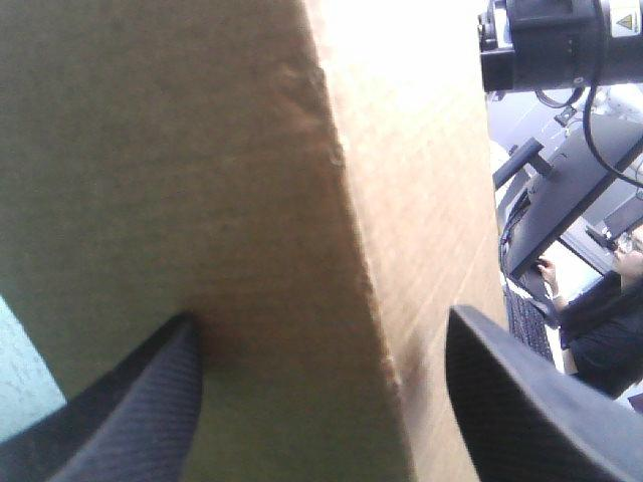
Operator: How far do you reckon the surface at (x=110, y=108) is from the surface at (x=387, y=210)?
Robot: 2.5 inches.
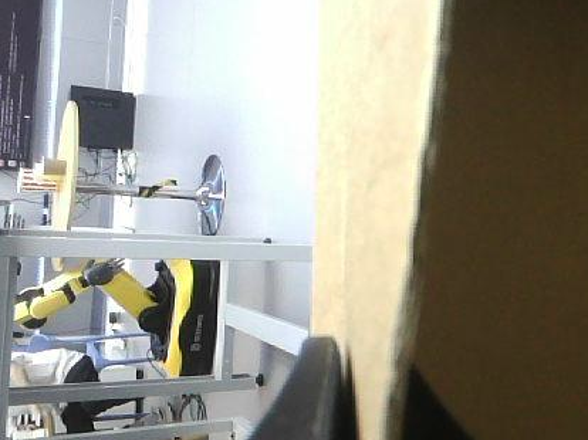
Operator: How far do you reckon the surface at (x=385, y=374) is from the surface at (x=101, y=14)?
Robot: 163.4 inches.
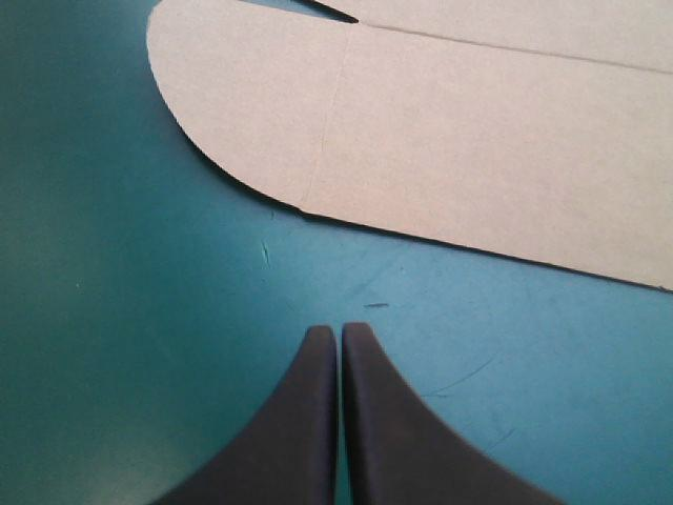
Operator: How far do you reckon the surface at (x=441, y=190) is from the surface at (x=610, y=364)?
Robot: 3.6 inches.
